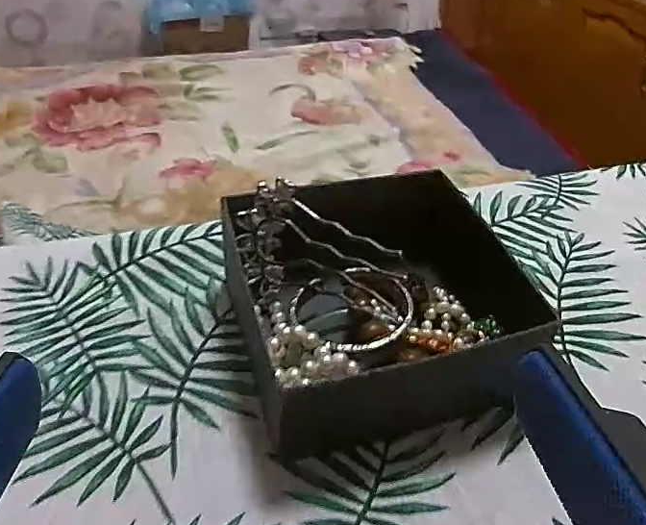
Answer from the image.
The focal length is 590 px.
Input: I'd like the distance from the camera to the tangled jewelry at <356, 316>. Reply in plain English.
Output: In camera coordinates, the tangled jewelry at <356, 316> has a depth of 30.1cm.
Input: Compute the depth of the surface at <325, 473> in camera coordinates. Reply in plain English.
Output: As far as I can tell, the surface at <325, 473> is 24.6cm from the camera.
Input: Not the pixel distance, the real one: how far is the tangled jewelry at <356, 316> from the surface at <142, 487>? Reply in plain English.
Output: The 3D distance between the tangled jewelry at <356, 316> and the surface at <142, 487> comes to 13.5cm.
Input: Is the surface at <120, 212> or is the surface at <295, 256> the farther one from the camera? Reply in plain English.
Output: As for the surface at <120, 212> and the surface at <295, 256>, the farther away is the surface at <120, 212>.
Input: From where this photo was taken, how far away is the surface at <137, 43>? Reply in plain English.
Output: The z-distance from the camera to the surface at <137, 43> is 194.0cm.
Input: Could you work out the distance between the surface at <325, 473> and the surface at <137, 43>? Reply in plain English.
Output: A straight line from the surface at <325, 473> to the surface at <137, 43> would be 201.5cm long.
